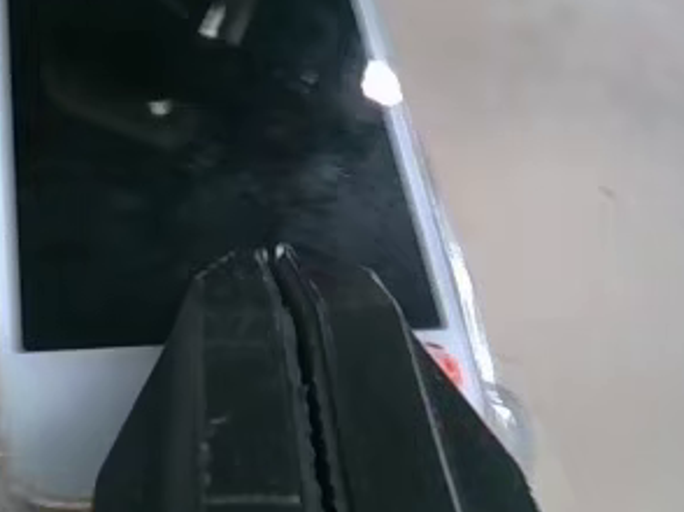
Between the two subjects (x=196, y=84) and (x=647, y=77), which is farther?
(x=647, y=77)

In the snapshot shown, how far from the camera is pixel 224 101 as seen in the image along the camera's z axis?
11.7 cm

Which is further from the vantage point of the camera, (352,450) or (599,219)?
(599,219)

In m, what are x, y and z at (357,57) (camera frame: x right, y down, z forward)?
(0.002, -0.028, 0.129)

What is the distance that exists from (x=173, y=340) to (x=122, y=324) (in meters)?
0.02

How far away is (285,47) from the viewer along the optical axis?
126mm

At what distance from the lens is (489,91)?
0.15 metres

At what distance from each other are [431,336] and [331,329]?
0.04 meters

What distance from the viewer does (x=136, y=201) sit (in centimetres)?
10.5

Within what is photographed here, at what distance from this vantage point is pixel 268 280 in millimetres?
88

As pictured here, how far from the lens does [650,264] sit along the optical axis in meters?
0.14

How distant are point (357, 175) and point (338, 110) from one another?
0.01 meters

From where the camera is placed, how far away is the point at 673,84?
0.538 ft

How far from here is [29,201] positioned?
0.334 ft

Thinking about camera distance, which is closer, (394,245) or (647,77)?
(394,245)

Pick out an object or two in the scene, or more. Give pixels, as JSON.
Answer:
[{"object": "clear plastic phone case", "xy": [5, 478]}]

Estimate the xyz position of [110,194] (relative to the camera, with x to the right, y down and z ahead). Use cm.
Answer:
(-2.7, -0.7, 10.4)
